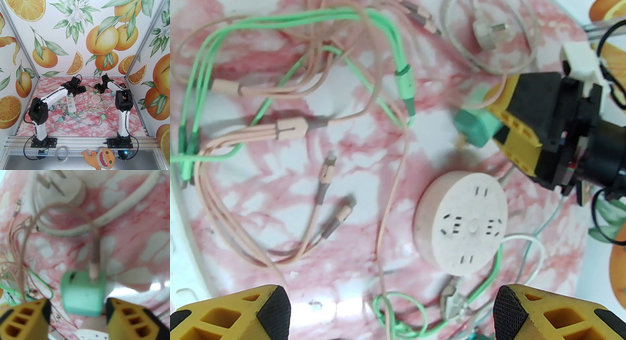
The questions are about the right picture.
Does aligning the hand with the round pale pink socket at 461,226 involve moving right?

Yes.

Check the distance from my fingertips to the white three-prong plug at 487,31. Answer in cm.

30.9 centimeters from the fingertips.

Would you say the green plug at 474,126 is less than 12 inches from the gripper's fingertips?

Yes.

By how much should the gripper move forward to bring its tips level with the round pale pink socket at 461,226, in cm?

Around 13.3 centimeters forward.

